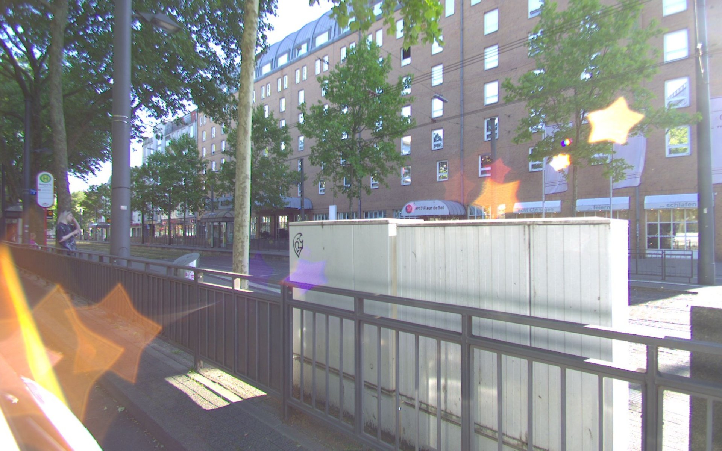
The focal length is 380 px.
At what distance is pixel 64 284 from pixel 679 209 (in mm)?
28847

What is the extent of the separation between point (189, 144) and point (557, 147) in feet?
120

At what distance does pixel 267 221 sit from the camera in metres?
51.0

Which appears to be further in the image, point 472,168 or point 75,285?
point 472,168

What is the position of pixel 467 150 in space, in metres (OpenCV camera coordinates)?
(9.17, -5.89, 30.73)

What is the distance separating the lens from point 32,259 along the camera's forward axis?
1085 cm

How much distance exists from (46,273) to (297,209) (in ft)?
53.4

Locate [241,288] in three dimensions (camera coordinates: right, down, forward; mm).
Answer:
(-2923, 1612, 9648)

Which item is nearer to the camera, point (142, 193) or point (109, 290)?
point (109, 290)

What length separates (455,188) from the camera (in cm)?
3141

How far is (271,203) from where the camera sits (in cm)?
3102

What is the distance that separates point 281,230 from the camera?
48811 mm

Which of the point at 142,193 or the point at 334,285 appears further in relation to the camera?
the point at 142,193

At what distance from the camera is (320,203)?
43.1 metres

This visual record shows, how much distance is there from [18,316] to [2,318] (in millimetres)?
212

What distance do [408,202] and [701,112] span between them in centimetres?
2392

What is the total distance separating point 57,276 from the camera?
844 centimetres

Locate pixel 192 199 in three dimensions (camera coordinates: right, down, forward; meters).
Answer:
(-16.18, -2.36, 37.21)

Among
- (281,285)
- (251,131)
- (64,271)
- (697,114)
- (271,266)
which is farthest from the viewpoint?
(271,266)

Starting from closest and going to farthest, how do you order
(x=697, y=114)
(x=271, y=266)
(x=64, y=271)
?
(x=64, y=271)
(x=697, y=114)
(x=271, y=266)

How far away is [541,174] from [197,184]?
3162cm

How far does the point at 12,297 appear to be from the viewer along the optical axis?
8.16m

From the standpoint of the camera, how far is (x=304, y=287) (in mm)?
11224
